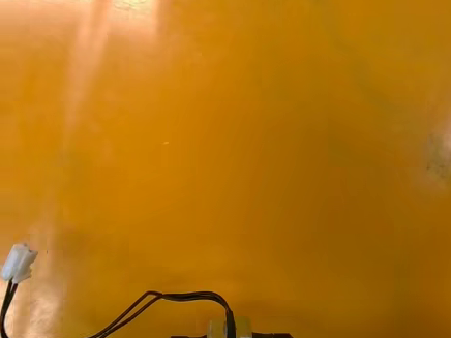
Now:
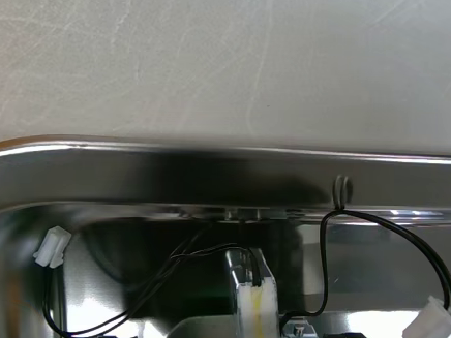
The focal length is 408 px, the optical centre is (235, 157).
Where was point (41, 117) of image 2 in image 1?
out of view
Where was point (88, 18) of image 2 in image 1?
out of view
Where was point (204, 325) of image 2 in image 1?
out of view
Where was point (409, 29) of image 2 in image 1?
out of view
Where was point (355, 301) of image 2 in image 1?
out of view
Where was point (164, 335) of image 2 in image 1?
out of view
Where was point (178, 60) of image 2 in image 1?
out of view
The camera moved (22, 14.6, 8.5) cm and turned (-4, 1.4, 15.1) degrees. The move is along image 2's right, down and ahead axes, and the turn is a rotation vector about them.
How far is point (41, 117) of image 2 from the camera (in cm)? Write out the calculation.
Same point in image 1: out of view, so can't triangulate
Estimated depth ≈ 9.8 cm
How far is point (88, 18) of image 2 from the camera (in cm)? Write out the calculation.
Same point in image 1: out of view, so can't triangulate
Estimated depth ≈ 9.4 cm
